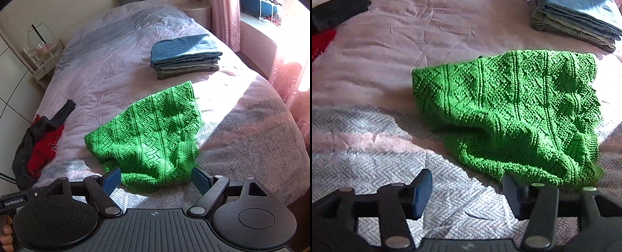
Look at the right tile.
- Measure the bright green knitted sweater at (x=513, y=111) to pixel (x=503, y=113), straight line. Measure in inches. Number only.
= 0.9
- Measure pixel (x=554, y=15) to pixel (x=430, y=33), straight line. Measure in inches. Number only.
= 13.9
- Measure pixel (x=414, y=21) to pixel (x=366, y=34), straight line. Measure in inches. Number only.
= 5.2
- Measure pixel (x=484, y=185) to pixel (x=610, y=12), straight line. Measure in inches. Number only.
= 26.9
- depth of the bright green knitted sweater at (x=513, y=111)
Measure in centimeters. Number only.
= 47.6
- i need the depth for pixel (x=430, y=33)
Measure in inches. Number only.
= 22.5
